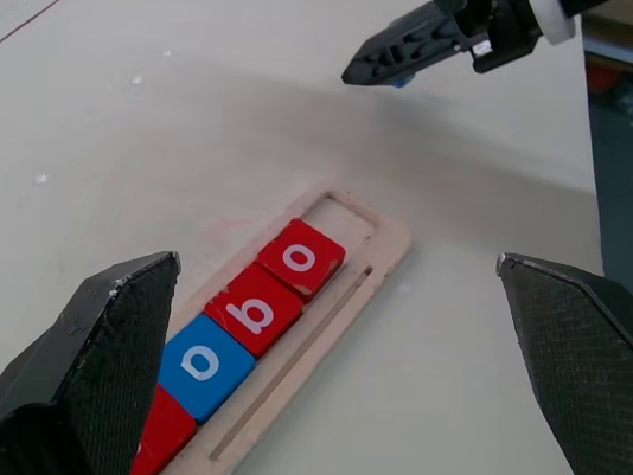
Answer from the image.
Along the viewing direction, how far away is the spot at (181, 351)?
roughly 18 centimetres
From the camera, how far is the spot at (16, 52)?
roughly 30 centimetres
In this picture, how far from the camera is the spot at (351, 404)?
roughly 19 centimetres
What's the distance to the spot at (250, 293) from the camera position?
roughly 20 centimetres
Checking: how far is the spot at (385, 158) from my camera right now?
roughly 27 centimetres
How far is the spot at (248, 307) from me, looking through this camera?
roughly 20 centimetres
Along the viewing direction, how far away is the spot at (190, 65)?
roughly 30 centimetres
